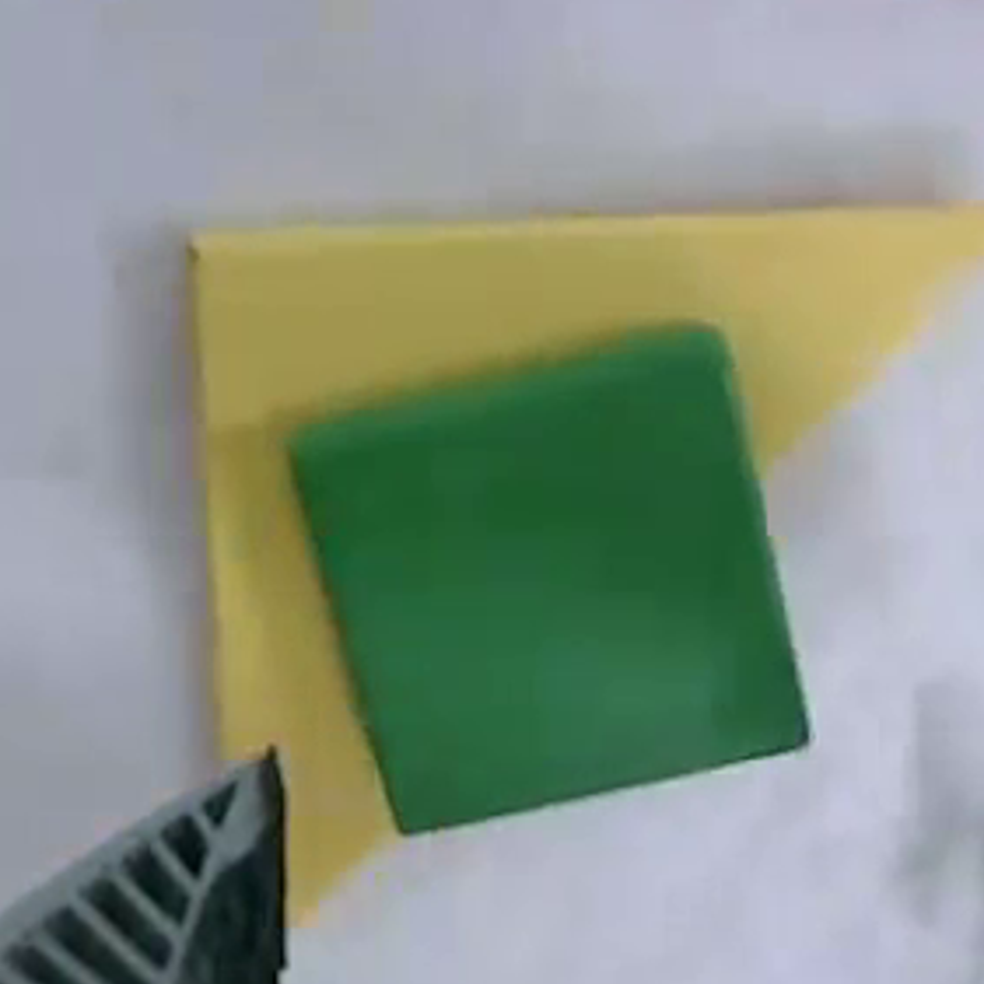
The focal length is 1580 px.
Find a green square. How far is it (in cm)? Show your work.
Position in the image: (548, 569)
Edges: (341, 626), (765, 531)
Size in pixels = sqrt((765 - 341)^2 + (626 - 531)^2) = 435 px
Real size: about 3.8 cm
Distance from the camera = focal length * real size / size in pixels = 1580 * 3.8 / 435 = 13.8 cm
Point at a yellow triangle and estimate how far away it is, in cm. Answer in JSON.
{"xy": [411, 306], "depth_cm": 13.5}
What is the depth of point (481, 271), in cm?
13.4
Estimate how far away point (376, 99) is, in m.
0.134
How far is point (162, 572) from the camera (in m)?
0.147
